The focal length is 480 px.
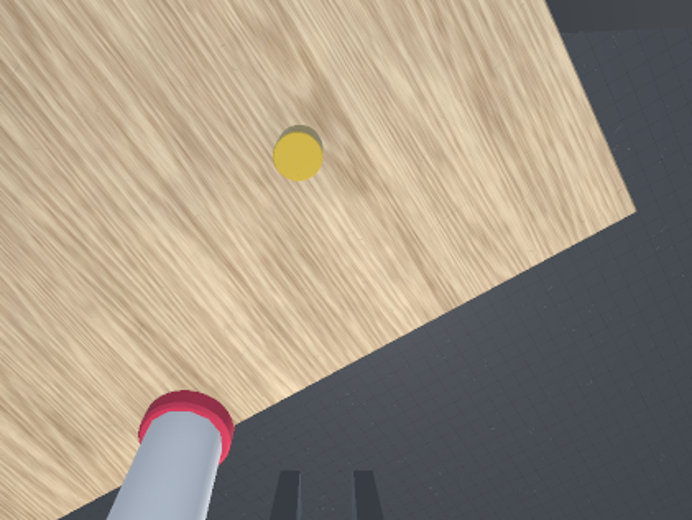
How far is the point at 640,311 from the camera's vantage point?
1470 mm

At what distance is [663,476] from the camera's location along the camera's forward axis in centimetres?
175.0

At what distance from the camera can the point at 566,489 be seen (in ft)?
5.770

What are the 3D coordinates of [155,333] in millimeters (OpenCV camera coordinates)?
(-178, 67, 444)

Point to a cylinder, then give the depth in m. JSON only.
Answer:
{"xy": [298, 153], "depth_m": 0.347}

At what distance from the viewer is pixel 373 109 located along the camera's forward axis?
369mm

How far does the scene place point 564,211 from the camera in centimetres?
41.3

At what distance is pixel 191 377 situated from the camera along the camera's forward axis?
0.466 meters

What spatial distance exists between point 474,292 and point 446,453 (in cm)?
138.8

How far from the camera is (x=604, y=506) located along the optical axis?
179.9 centimetres

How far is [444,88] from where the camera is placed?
365 millimetres

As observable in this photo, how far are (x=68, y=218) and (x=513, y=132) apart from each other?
373 mm

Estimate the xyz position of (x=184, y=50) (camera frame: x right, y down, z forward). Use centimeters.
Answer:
(-12.1, -15.7, 34.4)
